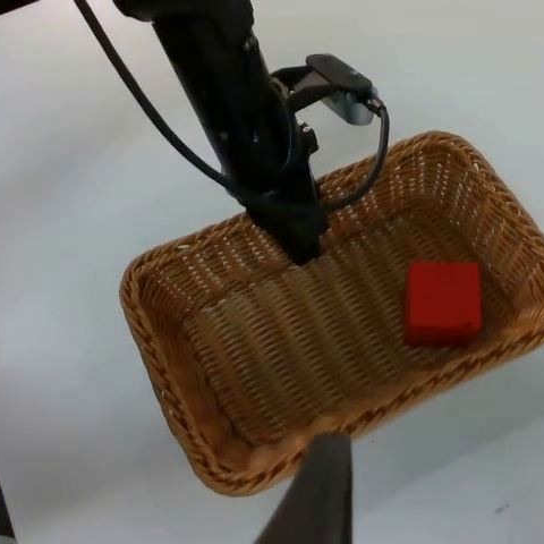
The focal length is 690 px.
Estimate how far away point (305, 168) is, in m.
0.445
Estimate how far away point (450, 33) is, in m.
0.700
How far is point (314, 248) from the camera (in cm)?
50.7
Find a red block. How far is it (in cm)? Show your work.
Location: (443, 316)
Endpoints: (443, 262), (443, 346)
Size in pixels = 346 - 262 = 84 px
Physical size ≈ 6.3 cm
Depth = focal length * physical size / size in pixels = 690 * 6.3 / 84 = 51.8 cm
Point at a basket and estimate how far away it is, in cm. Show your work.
Location: (268, 354)
Endpoints: (157, 395), (521, 206)
Size in pixels = sqrt((521 - 157)^2 + (395 - 206)^2) = 410 px
Physical size ≈ 30.1 cm
Depth = focal length * physical size / size in pixels = 690 * 30.1 / 410 = 50.7 cm
